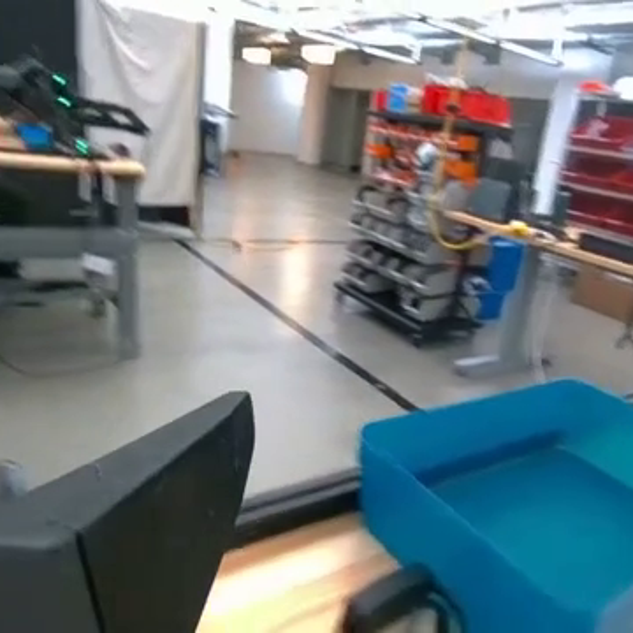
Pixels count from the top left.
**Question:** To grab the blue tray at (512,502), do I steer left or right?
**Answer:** right

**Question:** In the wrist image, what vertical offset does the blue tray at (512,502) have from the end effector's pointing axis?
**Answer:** 22.7 centimetres down

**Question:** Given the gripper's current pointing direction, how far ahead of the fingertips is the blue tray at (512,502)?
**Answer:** around 27.1 centimetres

